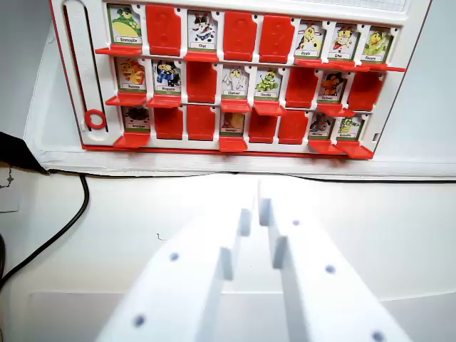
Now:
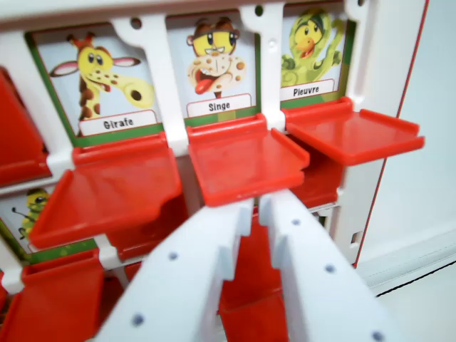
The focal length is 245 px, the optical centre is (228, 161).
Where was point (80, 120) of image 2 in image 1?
[296, 49]
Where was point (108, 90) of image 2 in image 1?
[308, 41]
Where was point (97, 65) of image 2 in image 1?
[309, 33]
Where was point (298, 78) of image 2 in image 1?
[369, 52]
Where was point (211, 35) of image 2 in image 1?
[344, 31]
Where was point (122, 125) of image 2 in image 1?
[306, 54]
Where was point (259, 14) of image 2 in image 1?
[362, 27]
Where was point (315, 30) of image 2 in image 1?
[379, 36]
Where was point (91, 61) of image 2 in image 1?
[308, 31]
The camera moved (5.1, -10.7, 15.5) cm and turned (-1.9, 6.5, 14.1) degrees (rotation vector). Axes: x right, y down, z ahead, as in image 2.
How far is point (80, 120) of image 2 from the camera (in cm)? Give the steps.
Match in image 1: (296, 49)
Lens distortion: small
Corrected for the turn = (296, 49) rotated by (1.9, -6.5, -14.1) degrees = (238, 31)
Parallax in x = 238 - 80 = 158 px
Pixels from centre = 238 - 228 = 10 px
Depth = (focal length · move right - pixels from centre · move ahead) / parallax = (245 · 5.1 - 10 · 15.5) / 158 = (1249.5 - 155) / 158 = 1094.5 / 158 = 6.9 cm
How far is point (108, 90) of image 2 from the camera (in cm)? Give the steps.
Match in image 1: (308, 41)
Lens distortion: small
Corrected for the turn = (308, 41) rotated by (1.9, -6.5, -14.1) degrees = (248, 21)
Parallax in x = 248 - 108 = 140 px
Pixels from centre = 248 - 228 = 20 px
Depth = (focal length · move right - pixels from centre · move ahead) / parallax = (245 · 5.1 - 20 · 15.5) / 140 = (1249.5 - 310) / 140 = 939.5 / 140 = 6.7 cm
